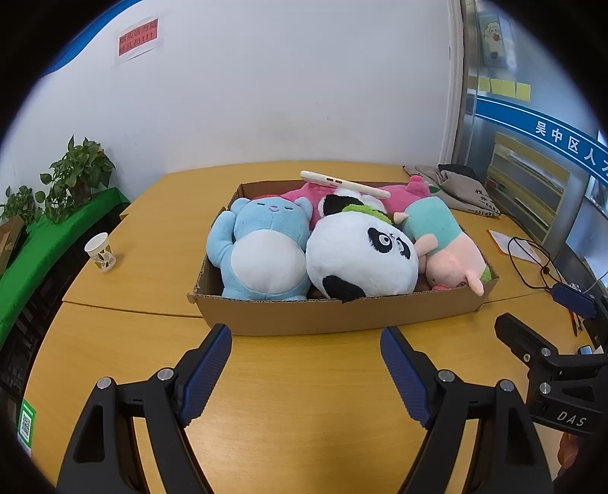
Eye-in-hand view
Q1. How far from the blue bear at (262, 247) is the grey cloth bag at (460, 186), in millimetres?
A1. about 741 millimetres

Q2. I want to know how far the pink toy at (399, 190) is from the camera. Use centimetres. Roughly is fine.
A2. about 39 centimetres

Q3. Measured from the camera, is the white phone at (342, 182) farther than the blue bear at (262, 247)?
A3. yep

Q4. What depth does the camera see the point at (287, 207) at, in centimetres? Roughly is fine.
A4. about 33 centimetres

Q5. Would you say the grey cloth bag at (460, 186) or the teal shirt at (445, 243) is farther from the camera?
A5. the grey cloth bag

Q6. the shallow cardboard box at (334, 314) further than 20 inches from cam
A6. nope

